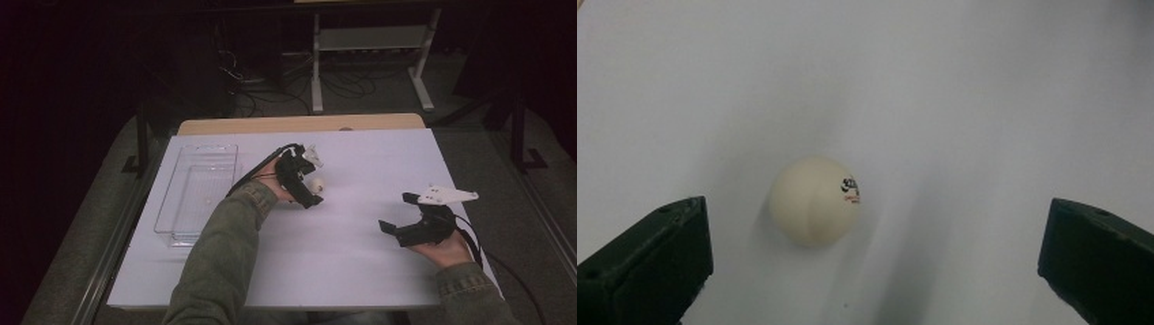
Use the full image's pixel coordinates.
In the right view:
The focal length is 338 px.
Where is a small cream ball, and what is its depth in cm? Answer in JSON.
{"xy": [816, 201], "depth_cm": 14.0}
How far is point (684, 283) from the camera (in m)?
0.076
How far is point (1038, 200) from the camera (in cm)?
16.5
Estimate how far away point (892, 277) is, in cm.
16.3
